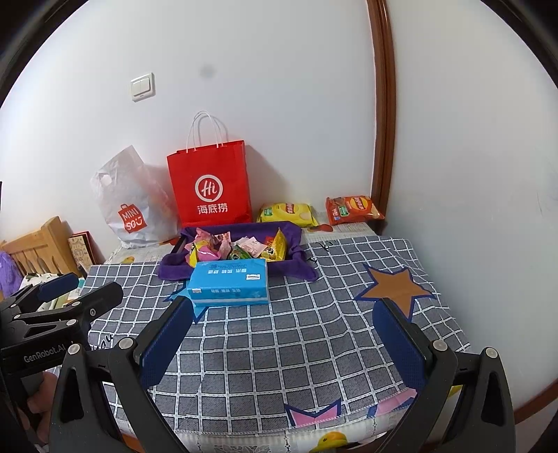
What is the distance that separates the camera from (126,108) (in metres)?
0.479

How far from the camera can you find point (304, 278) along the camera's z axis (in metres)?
0.468

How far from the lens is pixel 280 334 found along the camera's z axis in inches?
13.46

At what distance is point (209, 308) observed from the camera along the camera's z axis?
39.9 centimetres

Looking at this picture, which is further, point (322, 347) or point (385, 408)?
point (322, 347)

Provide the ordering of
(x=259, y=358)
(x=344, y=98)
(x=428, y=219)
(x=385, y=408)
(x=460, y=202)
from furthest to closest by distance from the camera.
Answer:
(x=344, y=98) > (x=428, y=219) > (x=460, y=202) > (x=259, y=358) > (x=385, y=408)

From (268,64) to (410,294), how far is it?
0.727m

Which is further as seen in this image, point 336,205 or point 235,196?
point 336,205

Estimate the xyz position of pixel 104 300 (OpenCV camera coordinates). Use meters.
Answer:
(-0.127, 0.045, 0.108)

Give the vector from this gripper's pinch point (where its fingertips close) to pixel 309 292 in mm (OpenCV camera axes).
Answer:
(52, 76, 303)

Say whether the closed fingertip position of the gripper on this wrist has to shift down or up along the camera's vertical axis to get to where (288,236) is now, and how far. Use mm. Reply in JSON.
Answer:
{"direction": "up", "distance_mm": 39}

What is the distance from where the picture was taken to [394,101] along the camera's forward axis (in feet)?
1.752

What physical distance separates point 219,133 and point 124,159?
0.308 metres

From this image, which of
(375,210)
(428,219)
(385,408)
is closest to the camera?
(385,408)

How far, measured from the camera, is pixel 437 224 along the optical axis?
47.0 centimetres

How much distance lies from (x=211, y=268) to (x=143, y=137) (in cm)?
52.9

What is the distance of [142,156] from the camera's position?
0.583 meters

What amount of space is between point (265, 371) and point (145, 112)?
78.1cm

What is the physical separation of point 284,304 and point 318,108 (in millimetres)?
584

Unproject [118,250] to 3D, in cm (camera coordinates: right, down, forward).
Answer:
(-58.2, 4.5, 59.3)

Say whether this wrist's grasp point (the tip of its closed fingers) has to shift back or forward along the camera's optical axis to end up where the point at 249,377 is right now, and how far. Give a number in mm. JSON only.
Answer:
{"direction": "forward", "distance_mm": 144}

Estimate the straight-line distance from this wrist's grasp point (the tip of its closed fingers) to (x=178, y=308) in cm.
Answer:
6.4

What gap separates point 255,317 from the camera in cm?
37.9

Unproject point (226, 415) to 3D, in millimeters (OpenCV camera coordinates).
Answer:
(-79, 249, 216)

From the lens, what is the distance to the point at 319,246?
1.871ft

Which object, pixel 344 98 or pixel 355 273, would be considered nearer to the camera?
pixel 355 273

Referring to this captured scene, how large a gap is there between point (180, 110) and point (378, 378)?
0.820 metres
